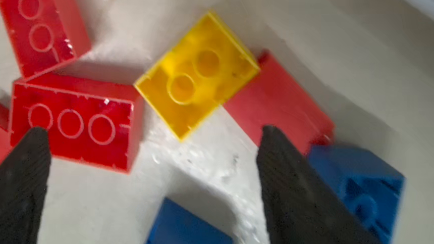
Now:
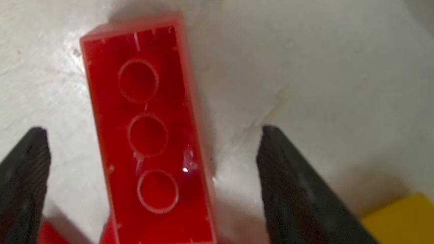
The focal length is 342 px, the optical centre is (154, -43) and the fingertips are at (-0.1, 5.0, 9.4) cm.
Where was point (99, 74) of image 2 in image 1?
out of view
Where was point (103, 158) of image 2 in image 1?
[6, 26]
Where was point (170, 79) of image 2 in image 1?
out of view
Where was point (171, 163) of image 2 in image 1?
[48, 20]
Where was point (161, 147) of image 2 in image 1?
[40, 11]
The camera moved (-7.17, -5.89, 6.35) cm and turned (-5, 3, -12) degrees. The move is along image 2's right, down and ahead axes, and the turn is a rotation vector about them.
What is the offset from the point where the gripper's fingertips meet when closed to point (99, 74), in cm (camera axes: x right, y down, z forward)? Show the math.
Match in image 1: out of view, so can't triangulate
Estimated depth: about 11.1 cm
Right of the camera: about -1.8 cm
Down from the camera: about 3.5 cm
From the fingertips = (right, down, depth) - fingertips = (-1.8, 3.5, 11.1) - (-0.1, 5.0, 9.4) = (-1.7, -1.5, 1.7) cm
Between the fingers? no
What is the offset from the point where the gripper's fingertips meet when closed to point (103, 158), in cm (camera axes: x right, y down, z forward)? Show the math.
Match in image 1: (6, 26)
Lens distortion: small
With the camera's turn undone = (6, 26) rotated by (5, -3, 12) degrees = (-22, -38)
Shift in y = -38 - 158 = -196 px
Pixels from centre = -38 - (-43) = 5 px
Depth = (focal length * move down - pixels from centre * move ahead) / shift = (342 * (-5.89) - 5 * 6.35) / (-196) = (-2014.38 - 31.75) / (-196) = -2046.13 / (-196) = 10.4 cm
Right of the camera: about -1.6 cm
Down from the camera: about 5.7 cm
From the fingertips = (right, down, depth) - fingertips = (-1.6, 5.7, 10.4) - (-0.1, 5.0, 9.4) = (-1.5, 0.7, 1.0) cm
Between the fingers? maybe
